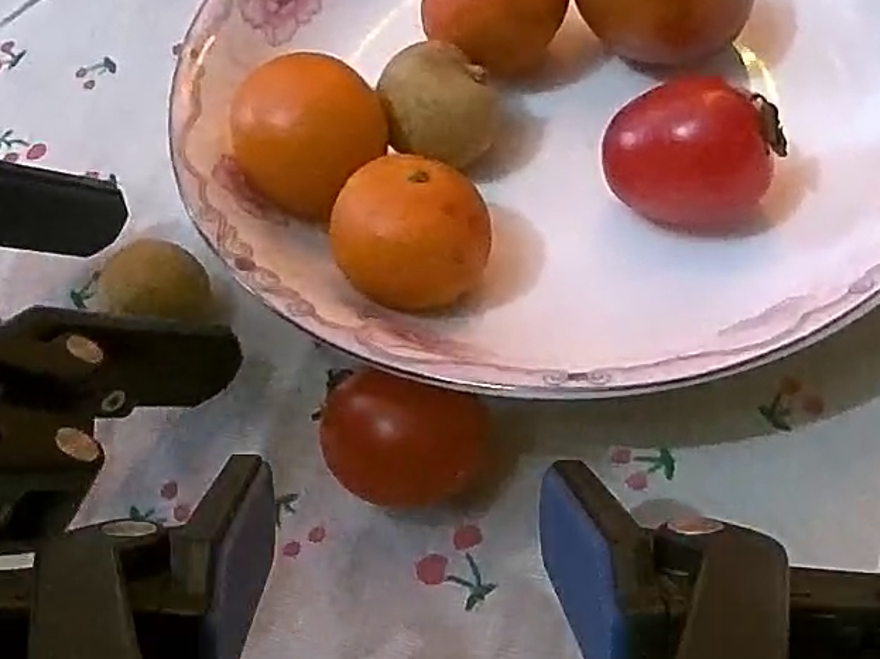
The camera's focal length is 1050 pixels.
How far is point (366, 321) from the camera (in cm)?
19.3
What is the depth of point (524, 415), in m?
0.202
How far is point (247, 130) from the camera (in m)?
0.216
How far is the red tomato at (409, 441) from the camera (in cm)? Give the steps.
Actual size ≈ 2.4 cm
Endpoints: (389, 510), (426, 386)
Apparent size = √((426 − 389)² + (510 − 386)²) = 129 px
Distance from the camera = focal length × actual size ÷ apparent size = 1050 × 2.4 ÷ 129 = 19.5 cm
